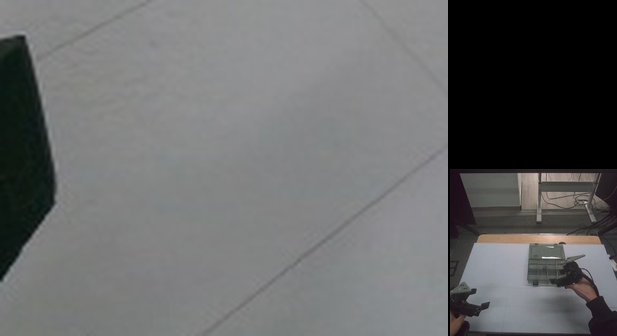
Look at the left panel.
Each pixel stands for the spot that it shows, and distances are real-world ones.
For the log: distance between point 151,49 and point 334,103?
The distance is about 6 centimetres.
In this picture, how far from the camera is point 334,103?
21 centimetres from the camera.
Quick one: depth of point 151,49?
Its depth is about 22 centimetres.
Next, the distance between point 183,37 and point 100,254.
Close to 7 centimetres.
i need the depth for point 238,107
21 centimetres, roughly.
